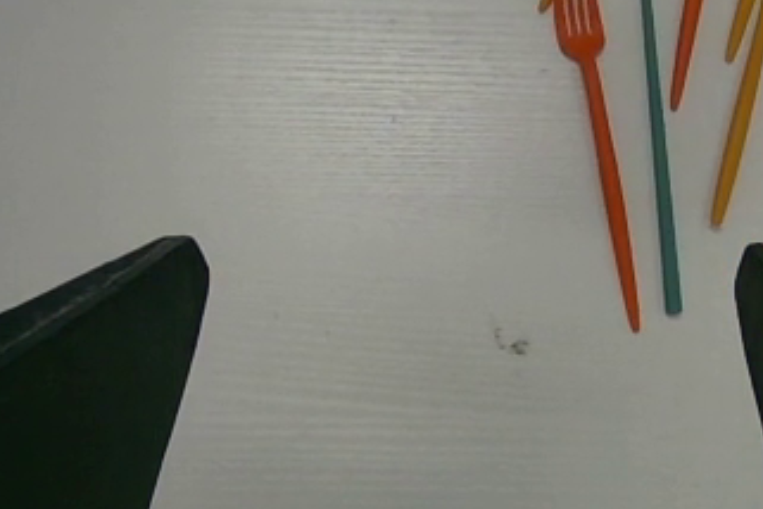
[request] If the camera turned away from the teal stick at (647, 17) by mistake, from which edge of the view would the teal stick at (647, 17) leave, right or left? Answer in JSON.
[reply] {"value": "right"}
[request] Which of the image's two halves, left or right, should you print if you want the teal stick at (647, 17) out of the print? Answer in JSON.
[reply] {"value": "left"}
